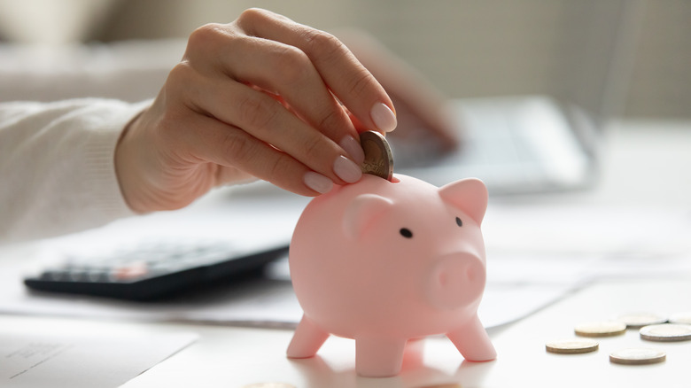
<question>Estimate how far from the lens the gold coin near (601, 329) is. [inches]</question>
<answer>approximately 19.4 in</answer>
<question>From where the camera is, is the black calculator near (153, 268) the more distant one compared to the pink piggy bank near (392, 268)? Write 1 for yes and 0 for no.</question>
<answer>1</answer>
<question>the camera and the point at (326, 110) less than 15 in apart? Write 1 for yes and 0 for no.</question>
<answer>0</answer>
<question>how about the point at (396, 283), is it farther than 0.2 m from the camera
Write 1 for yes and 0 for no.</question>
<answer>1</answer>
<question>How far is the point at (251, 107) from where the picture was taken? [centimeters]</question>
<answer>approximately 49.0 cm</answer>
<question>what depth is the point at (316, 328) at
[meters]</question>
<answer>approximately 0.473 m</answer>
